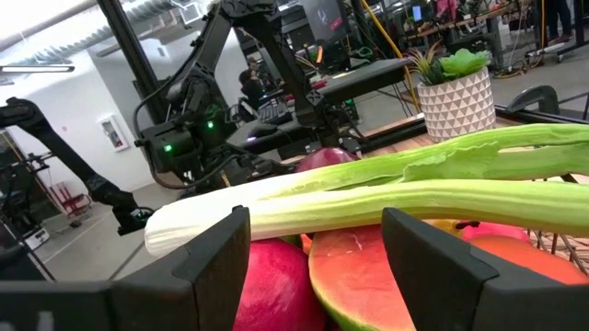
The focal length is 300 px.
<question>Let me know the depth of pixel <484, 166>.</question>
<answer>6.1 inches</answer>
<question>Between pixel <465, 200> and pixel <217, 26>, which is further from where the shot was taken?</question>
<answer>Pixel <217, 26></answer>
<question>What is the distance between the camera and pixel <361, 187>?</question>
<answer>6.9 inches</answer>
